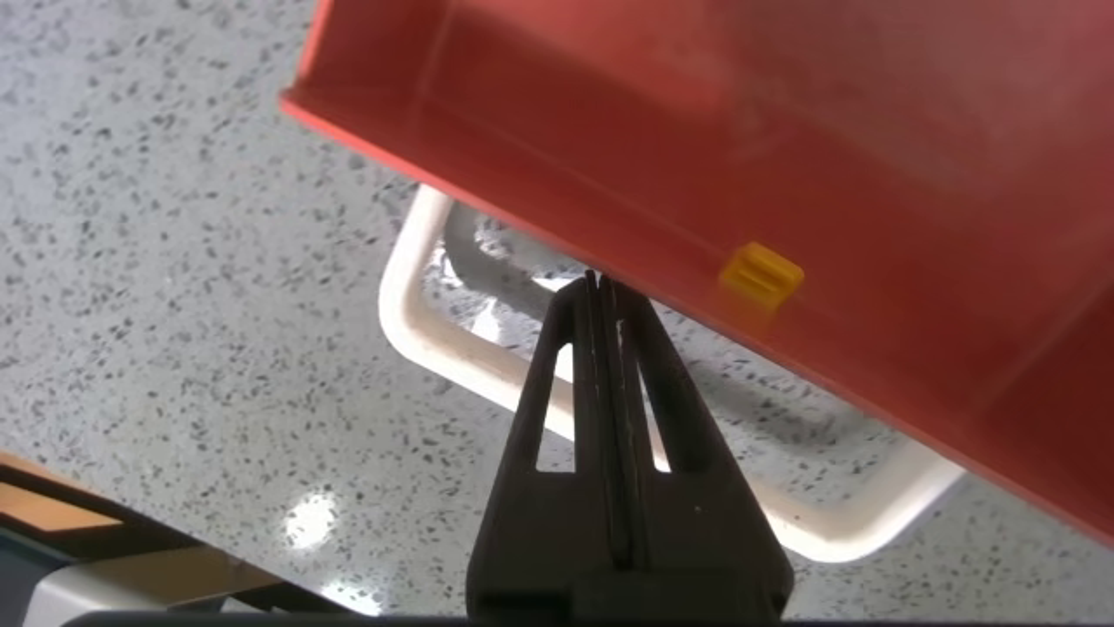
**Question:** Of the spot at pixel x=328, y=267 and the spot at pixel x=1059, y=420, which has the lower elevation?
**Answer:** The spot at pixel x=328, y=267.

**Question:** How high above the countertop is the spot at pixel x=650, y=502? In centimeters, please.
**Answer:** 10.5cm.

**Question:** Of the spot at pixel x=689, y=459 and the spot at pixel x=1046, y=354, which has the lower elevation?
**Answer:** The spot at pixel x=1046, y=354.

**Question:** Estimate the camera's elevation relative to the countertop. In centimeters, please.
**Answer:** 16.5cm.

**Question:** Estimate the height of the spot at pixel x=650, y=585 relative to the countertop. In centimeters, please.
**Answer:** 11.7cm.

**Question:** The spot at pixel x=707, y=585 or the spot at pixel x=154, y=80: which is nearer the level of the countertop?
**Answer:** The spot at pixel x=154, y=80.

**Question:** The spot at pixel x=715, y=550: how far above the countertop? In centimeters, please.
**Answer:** 11.0cm.

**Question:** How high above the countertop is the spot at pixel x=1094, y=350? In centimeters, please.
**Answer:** 2.2cm.

